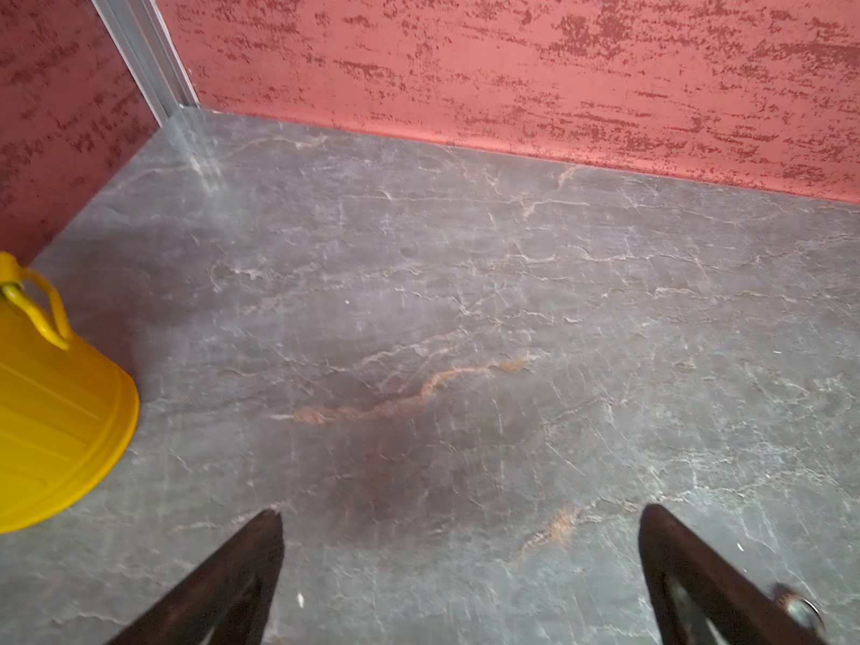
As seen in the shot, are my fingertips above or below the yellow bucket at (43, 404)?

below

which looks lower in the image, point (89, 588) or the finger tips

point (89, 588)

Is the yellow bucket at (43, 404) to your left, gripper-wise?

yes

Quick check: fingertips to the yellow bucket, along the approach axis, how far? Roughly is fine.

7 centimetres

